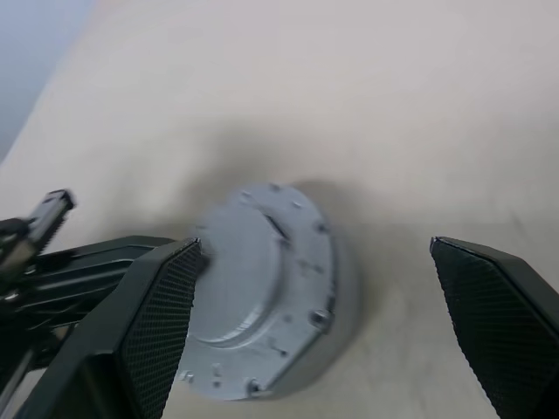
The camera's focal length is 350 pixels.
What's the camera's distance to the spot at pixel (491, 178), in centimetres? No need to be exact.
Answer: roughly 14 cm
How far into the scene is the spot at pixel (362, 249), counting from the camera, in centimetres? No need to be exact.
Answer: roughly 15 cm
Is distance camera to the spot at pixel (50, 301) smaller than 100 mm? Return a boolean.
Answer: false
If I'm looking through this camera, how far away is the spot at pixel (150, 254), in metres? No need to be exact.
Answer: roughly 0.08 m
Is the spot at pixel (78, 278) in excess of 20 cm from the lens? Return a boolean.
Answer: false
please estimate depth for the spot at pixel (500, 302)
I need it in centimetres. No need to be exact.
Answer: roughly 7 cm
